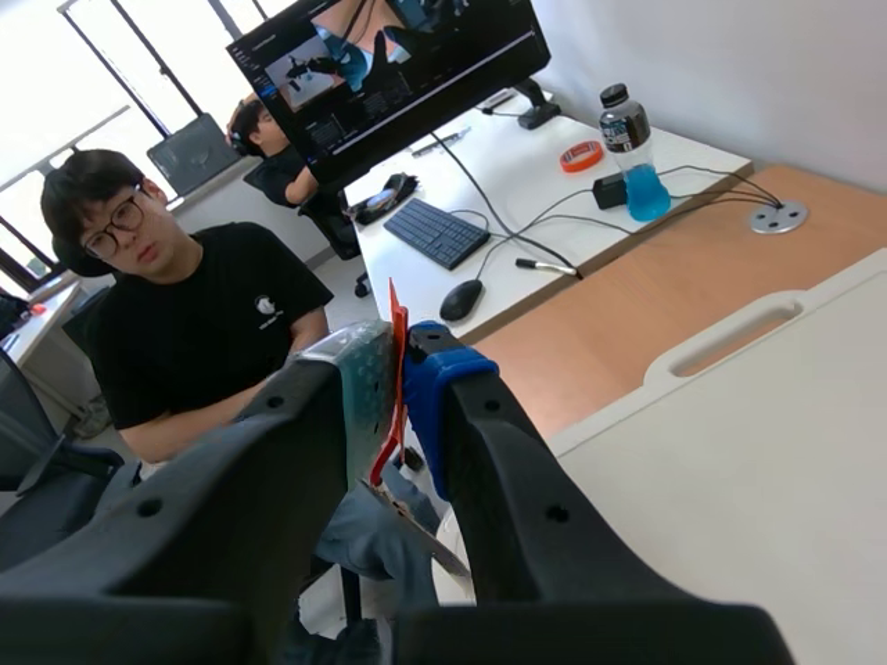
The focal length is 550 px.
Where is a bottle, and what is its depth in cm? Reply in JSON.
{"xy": [624, 121], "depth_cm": 80.5}
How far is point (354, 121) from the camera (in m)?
1.208
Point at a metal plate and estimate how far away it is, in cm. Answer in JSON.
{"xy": [768, 220], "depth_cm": 77.6}
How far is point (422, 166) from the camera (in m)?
1.616
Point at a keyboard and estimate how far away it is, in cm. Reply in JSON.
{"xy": [430, 229], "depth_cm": 125.1}
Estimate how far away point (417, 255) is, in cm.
121.0
